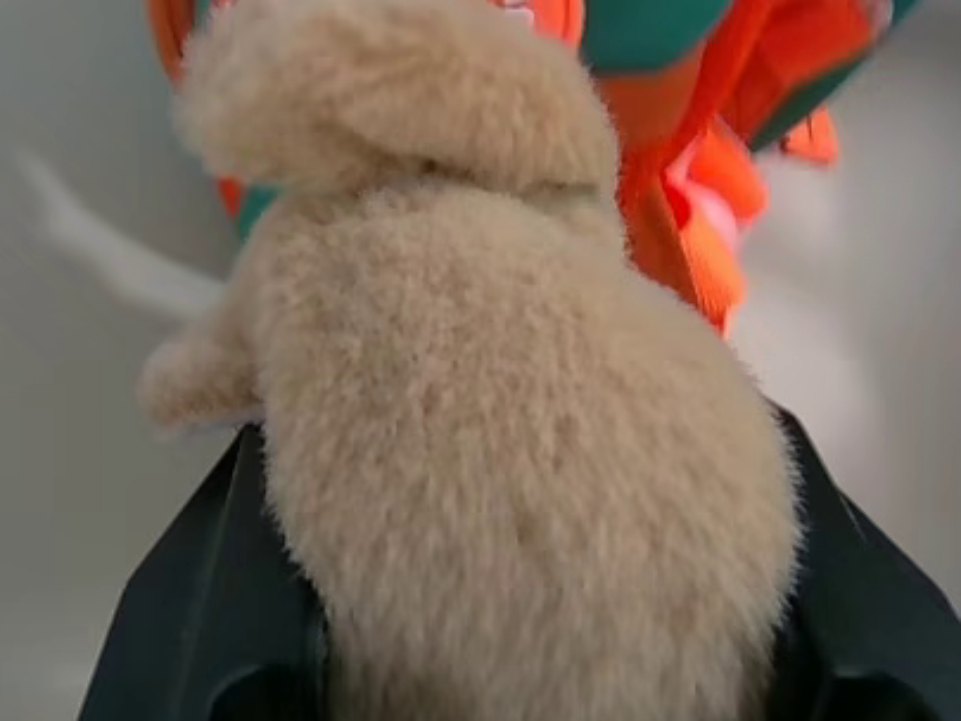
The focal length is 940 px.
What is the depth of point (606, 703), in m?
0.059
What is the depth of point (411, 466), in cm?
6.1
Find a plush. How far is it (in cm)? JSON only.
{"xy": [501, 513], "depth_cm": 5.9}
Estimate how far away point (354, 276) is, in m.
0.068
